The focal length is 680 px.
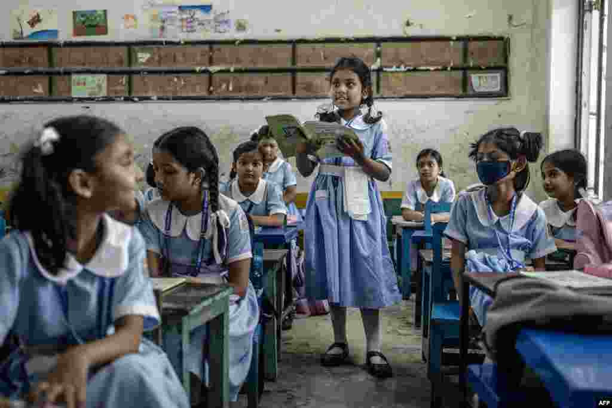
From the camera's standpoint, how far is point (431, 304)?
2793mm

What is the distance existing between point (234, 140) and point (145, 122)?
0.87 meters

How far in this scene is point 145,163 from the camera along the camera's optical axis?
6.42m

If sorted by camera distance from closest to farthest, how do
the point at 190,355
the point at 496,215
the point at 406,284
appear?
1. the point at 190,355
2. the point at 496,215
3. the point at 406,284

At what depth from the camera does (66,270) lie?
133 centimetres

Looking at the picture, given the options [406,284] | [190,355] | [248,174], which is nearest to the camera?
[190,355]

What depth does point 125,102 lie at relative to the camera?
644 centimetres

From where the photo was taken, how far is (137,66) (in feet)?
21.0

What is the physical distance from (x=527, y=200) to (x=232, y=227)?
1179 millimetres

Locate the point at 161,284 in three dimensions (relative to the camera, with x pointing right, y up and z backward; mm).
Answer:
(-373, -206, -1742)

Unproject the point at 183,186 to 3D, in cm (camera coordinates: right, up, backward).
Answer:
(-40, 6, -221)

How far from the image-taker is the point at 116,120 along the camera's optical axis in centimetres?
639

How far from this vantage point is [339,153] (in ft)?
10.2

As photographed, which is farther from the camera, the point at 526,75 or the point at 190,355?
the point at 526,75

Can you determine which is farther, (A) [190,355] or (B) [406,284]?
(B) [406,284]

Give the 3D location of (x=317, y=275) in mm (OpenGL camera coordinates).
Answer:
(53, -338, -3217)

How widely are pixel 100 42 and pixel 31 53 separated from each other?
2.22 ft

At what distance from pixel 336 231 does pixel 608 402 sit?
2.18 m

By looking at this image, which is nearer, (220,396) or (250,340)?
(220,396)

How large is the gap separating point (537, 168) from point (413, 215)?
156 cm

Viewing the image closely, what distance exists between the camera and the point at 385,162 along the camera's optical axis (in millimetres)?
3217

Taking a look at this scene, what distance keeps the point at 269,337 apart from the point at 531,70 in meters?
4.39

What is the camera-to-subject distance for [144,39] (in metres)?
6.39
